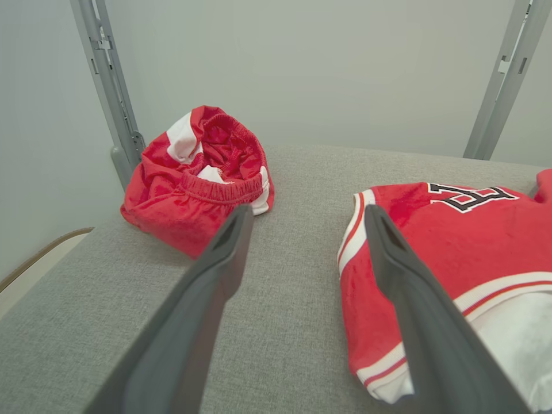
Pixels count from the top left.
The 3D distance between the garment at pixel (x=480, y=253) and the point at (x=154, y=229) comes to 25.1 cm.
The distance from the camera to the garment at pixel (x=480, y=253) is 19.1 cm.
Behind the point at (x=154, y=229), at a greater camera distance, sits the point at (x=25, y=168), by 31.0 cm.
In this image, the depth of the point at (x=221, y=283) is roughly 7.9 cm.
